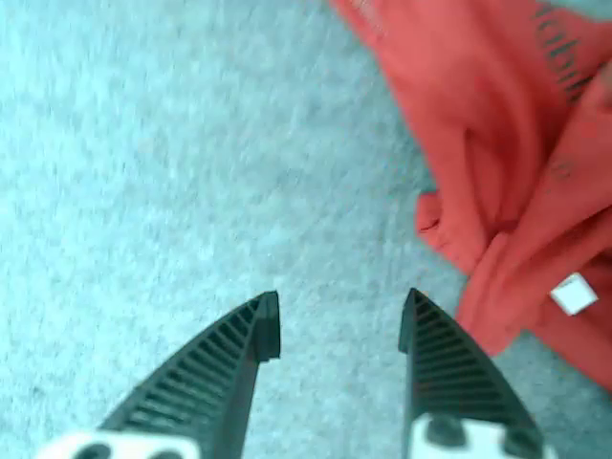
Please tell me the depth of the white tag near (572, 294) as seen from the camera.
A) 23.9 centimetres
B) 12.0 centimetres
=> A)
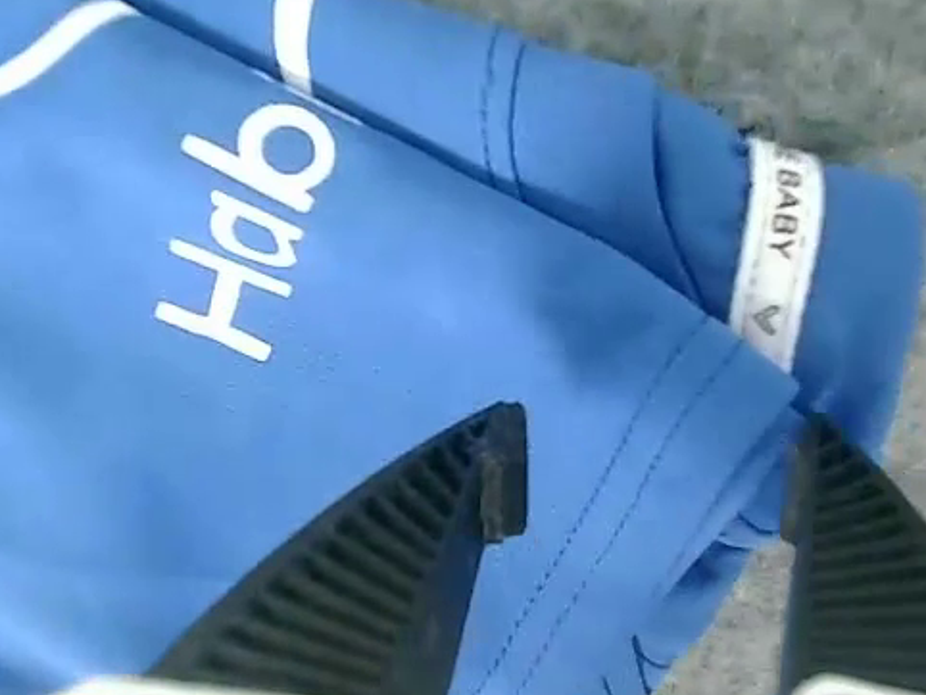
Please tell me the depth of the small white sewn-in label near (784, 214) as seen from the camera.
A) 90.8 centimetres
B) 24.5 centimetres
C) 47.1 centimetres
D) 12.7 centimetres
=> D)
